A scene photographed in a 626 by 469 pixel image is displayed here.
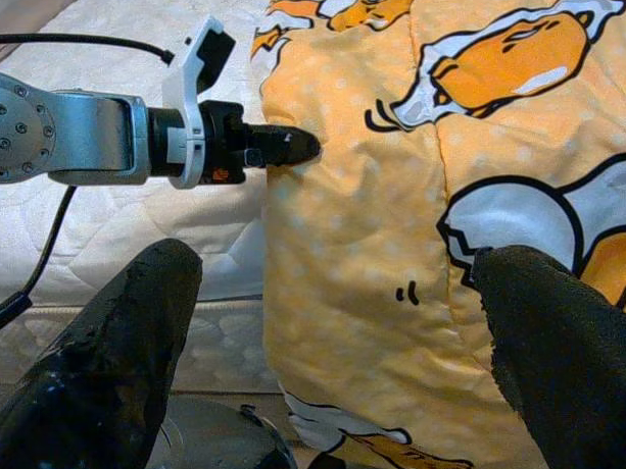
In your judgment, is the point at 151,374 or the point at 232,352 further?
the point at 232,352

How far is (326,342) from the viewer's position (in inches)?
14.48

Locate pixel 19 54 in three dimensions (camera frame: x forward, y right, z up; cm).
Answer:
(85.6, -61.3, 37.7)

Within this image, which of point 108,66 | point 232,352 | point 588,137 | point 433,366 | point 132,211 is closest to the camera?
point 588,137

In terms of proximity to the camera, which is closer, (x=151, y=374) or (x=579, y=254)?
(x=151, y=374)

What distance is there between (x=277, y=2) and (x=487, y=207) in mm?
510

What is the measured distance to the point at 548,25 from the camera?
1.231 ft

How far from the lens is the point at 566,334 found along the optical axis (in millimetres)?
70

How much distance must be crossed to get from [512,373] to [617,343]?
0.091ft

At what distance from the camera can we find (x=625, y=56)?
0.330 metres

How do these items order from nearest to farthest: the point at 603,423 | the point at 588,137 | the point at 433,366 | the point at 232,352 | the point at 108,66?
the point at 603,423
the point at 588,137
the point at 433,366
the point at 232,352
the point at 108,66

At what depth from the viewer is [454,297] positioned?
1.071ft

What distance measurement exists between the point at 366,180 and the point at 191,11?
0.629 meters

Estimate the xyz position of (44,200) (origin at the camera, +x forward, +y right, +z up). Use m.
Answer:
(0.484, -0.316, 0.040)

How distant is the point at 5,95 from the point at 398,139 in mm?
248

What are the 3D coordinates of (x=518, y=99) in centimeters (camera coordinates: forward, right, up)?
(33.2, 16.4, 10.8)

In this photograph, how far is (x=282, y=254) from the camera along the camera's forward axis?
346 mm

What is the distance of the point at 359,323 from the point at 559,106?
23.1 centimetres

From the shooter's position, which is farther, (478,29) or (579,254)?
(478,29)

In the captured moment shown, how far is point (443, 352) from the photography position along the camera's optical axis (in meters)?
0.357

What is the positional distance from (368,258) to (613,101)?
0.700ft

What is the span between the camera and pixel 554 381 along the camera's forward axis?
0.073 meters

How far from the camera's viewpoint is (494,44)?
39.2 cm
